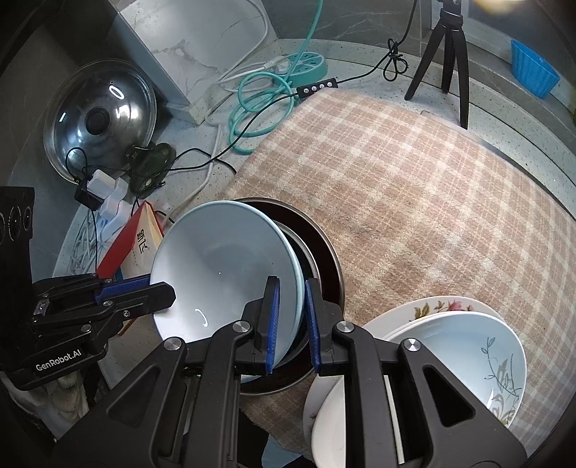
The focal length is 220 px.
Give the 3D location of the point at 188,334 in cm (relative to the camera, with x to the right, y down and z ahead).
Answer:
(-7.1, 7.6, 13.2)

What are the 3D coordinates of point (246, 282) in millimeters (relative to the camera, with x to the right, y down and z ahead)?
(-29, 38, 147)

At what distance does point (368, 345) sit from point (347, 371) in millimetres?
12

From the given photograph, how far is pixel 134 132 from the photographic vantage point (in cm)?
39.6

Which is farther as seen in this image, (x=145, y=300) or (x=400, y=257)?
(x=400, y=257)

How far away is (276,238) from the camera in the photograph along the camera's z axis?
0.125m

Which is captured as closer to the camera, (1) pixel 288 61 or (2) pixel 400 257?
(2) pixel 400 257

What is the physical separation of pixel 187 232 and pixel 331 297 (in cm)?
10.5

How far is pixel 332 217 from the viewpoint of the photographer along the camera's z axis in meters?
0.218

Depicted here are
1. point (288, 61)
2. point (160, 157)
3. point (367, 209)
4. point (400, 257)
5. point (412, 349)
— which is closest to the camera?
point (412, 349)

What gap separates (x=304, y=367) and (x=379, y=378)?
0.080 meters

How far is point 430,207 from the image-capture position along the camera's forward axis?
189mm

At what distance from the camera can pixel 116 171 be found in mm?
399

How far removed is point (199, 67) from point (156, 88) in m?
0.143

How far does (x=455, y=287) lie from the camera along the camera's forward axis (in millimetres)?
156

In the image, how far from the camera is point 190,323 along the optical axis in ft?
0.454

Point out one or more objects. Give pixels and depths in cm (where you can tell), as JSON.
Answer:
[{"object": "light blue bowl", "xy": [223, 266], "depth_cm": 15.1}, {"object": "dark bowl", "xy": [326, 252], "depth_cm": 13.7}, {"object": "ring-light tripod", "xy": [450, 54]}, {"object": "pot lid", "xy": [101, 119]}, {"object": "checked cloth", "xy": [414, 202], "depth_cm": 19.6}]

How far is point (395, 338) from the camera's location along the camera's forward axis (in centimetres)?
11.7
